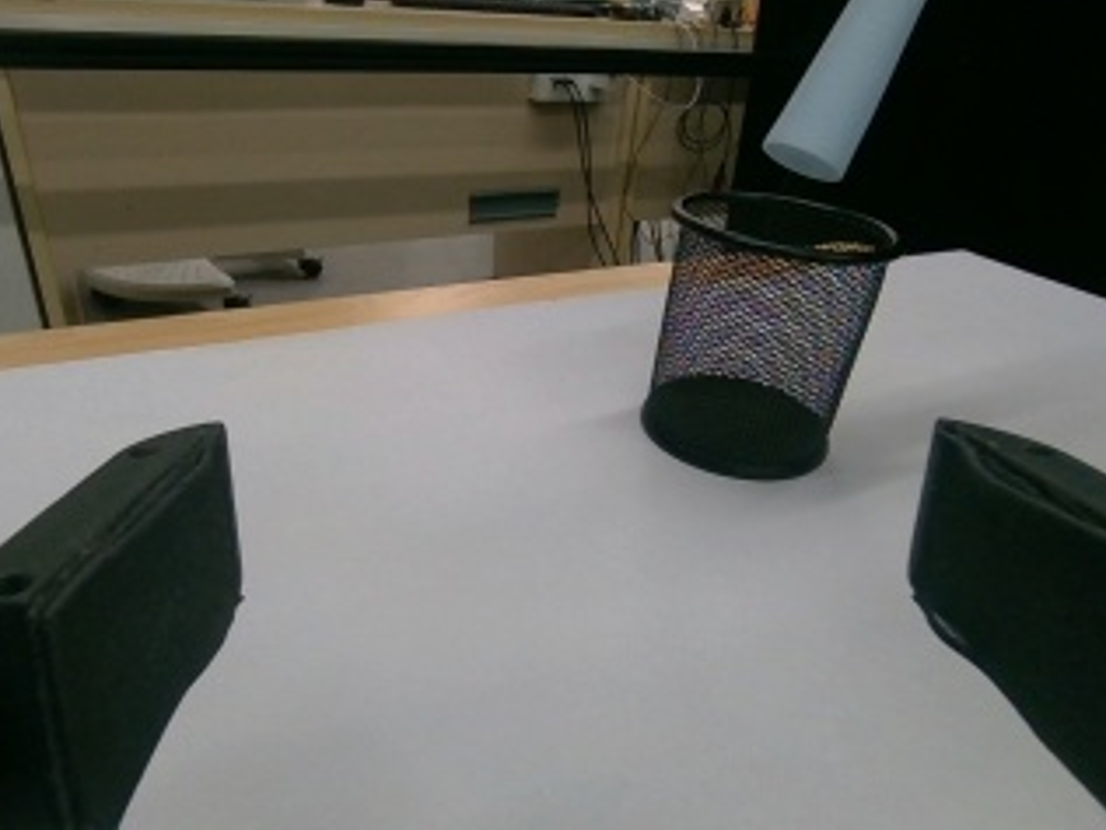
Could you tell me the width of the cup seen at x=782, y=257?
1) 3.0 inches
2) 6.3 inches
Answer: 1) 3.0 inches
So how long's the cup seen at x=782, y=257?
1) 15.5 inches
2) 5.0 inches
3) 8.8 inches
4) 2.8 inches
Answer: 2) 5.0 inches
